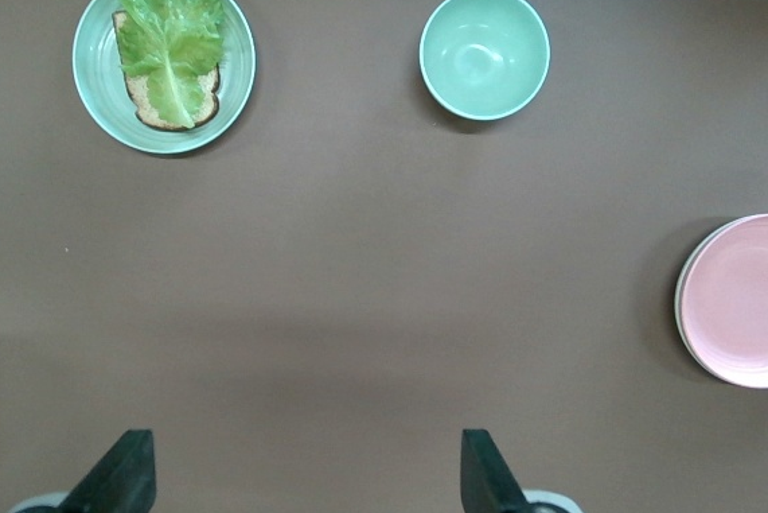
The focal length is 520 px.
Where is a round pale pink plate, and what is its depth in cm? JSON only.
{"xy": [721, 292], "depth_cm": 59.2}
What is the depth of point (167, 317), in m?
0.604
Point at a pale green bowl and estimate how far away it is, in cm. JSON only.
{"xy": [486, 42], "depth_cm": 56.8}
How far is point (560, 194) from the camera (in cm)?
59.4
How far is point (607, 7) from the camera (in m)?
0.580
